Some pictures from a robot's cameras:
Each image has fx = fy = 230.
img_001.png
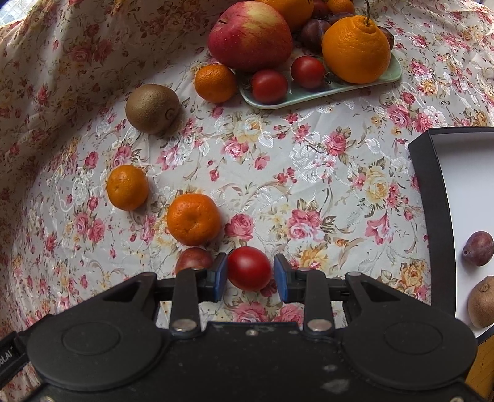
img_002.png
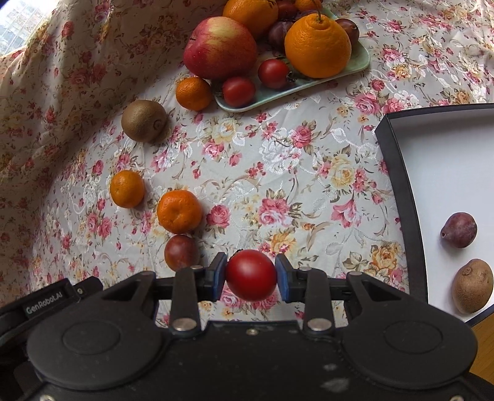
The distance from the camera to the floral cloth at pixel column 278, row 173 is 21.6 cm.
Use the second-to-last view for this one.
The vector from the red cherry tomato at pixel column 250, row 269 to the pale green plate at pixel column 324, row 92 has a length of 16.8 cm.
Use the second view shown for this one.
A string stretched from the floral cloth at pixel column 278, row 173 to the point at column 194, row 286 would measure 15.7 cm.
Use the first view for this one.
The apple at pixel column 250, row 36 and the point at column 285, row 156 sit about 11.0 cm from each other.
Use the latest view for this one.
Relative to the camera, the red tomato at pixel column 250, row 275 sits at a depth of 11.5 cm.
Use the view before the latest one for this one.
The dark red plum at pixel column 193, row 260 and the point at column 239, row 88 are 16.2 cm apart.
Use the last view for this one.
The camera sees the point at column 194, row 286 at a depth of 7.8 cm.
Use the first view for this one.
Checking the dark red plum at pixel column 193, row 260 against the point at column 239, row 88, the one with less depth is the dark red plum at pixel column 193, row 260.
